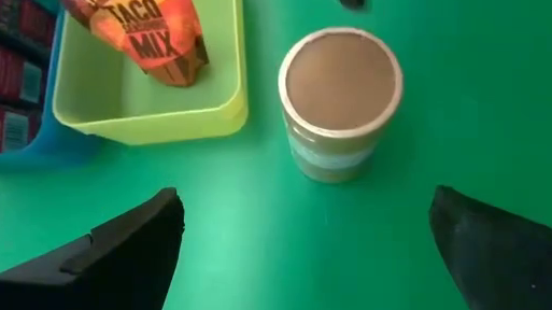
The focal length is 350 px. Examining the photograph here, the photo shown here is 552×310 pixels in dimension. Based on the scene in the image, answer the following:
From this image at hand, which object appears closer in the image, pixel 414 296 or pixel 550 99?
pixel 414 296

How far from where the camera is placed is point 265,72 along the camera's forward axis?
296 mm

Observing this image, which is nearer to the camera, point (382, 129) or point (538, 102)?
point (382, 129)

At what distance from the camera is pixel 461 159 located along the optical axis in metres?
0.262

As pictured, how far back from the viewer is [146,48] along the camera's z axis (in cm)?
25.6

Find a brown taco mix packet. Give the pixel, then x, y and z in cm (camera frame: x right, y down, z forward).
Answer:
(133,13), at (-9.4, -9.4, 22.7)

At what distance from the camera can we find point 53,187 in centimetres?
28.8

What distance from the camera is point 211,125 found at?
24.8cm

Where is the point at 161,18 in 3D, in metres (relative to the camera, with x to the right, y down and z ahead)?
(-0.078, -0.093, 0.234)

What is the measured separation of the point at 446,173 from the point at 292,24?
7.02 inches

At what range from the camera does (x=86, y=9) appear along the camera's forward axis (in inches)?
8.64

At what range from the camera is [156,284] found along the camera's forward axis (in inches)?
3.40

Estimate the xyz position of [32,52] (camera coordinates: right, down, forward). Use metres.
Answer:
(-0.197, -0.083, 0.276)

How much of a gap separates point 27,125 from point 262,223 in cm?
19.8

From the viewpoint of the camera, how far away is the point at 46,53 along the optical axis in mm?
288

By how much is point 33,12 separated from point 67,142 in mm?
114

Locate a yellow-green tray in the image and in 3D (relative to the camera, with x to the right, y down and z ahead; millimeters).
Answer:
(217, 120), at (-40, -24, 238)

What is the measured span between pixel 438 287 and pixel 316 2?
0.250m

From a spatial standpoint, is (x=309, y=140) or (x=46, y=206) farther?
(x=46, y=206)
